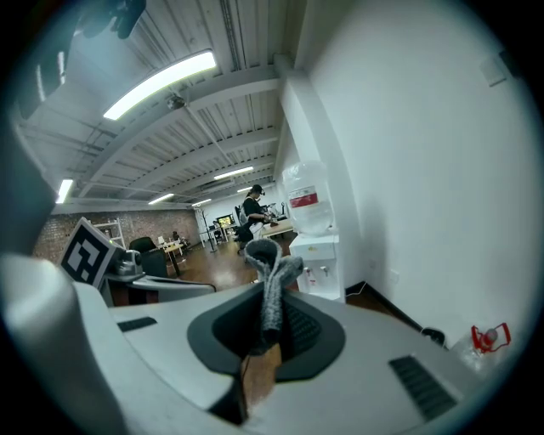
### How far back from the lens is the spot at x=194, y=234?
approx. 453.1 centimeters

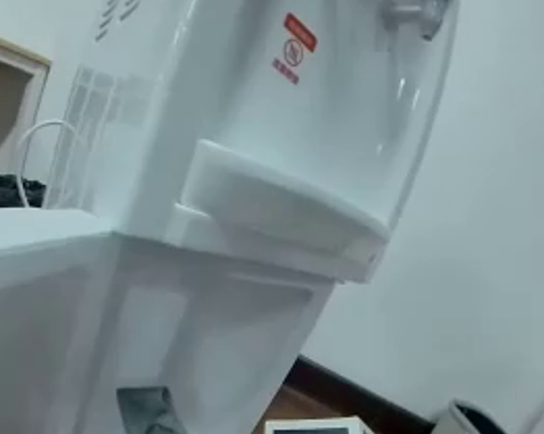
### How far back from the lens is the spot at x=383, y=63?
approx. 27.9 centimeters

